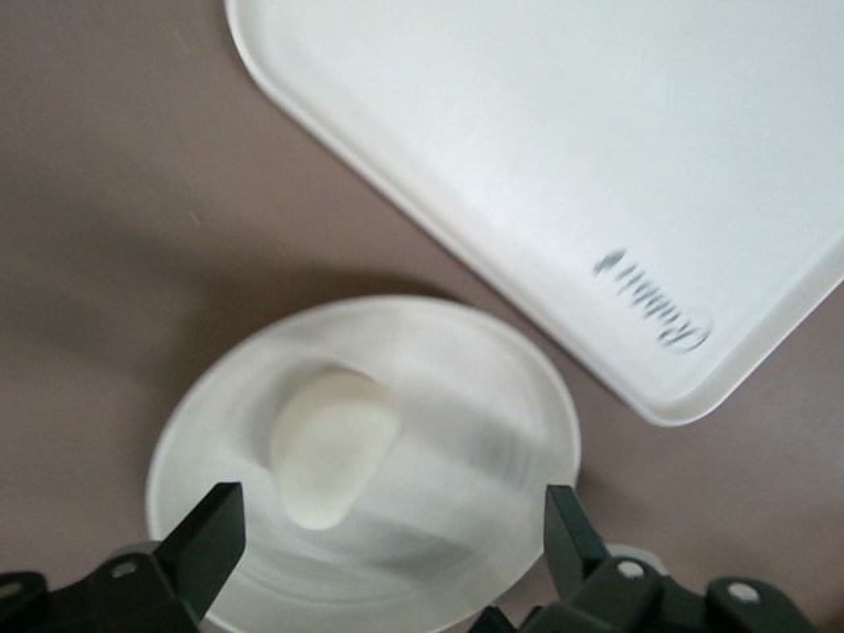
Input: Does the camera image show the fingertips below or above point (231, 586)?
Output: above
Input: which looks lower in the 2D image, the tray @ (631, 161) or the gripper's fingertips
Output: the gripper's fingertips
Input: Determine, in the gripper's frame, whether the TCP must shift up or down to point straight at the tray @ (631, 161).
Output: up
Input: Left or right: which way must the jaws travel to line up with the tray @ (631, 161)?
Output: right
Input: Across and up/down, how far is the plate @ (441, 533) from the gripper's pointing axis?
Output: right: 1.8 centimeters and down: 6.0 centimeters
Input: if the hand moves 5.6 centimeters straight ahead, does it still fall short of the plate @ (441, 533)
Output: yes
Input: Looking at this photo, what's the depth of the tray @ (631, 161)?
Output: approximately 21.9 centimeters
